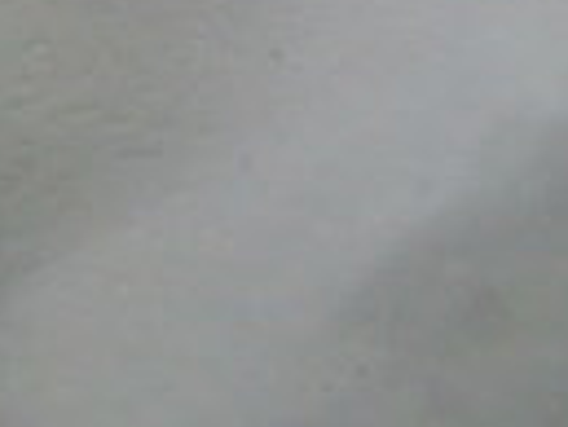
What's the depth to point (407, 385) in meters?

That's 0.097 m.

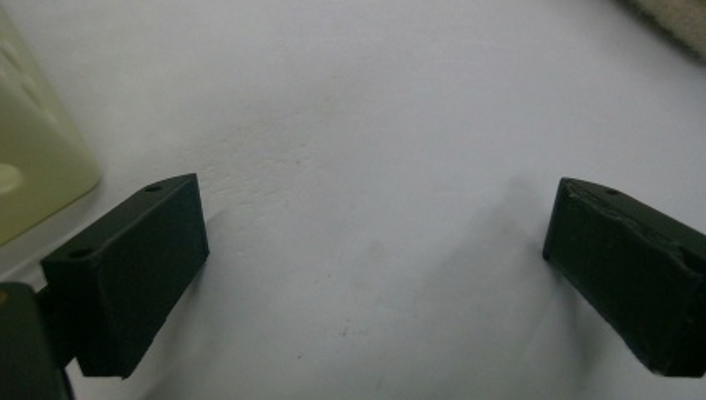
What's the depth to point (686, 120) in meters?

That's 0.119 m.

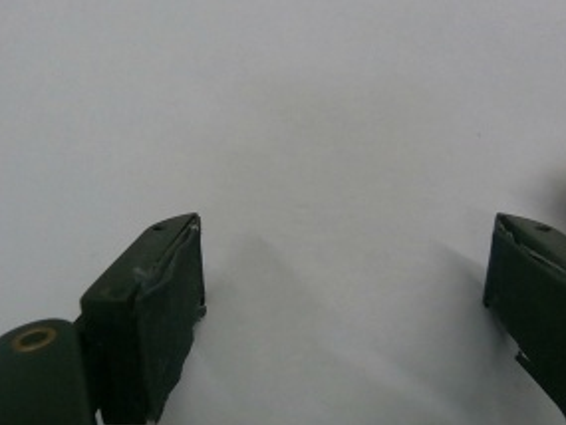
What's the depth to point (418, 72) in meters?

That's 0.144 m.

